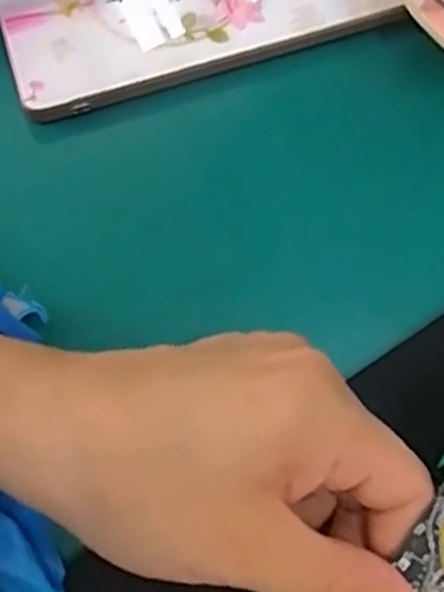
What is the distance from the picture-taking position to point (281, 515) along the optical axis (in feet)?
0.591

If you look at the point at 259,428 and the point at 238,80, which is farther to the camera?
the point at 238,80

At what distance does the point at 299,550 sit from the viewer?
18.2cm

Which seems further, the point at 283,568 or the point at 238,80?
the point at 238,80

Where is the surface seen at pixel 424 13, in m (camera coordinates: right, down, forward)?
(0.069, -0.096, 0.256)

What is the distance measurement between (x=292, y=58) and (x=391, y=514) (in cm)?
16.5

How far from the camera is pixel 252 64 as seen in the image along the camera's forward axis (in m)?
0.276

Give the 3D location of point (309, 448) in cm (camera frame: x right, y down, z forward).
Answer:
(2.0, 3.6, 17.7)

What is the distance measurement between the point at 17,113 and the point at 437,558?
0.198 meters

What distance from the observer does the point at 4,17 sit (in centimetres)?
27.6

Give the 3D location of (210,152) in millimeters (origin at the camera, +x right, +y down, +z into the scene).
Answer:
(-4, -55, 292)

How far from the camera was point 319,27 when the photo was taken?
27.5 cm

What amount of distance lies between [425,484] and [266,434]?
2.07 inches

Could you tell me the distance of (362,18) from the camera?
276mm

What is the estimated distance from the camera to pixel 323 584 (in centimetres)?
18.3

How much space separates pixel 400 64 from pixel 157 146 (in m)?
0.096

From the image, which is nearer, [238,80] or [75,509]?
[75,509]

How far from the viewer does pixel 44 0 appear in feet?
0.913

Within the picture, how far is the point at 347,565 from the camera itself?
0.184 m

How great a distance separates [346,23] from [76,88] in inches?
3.97
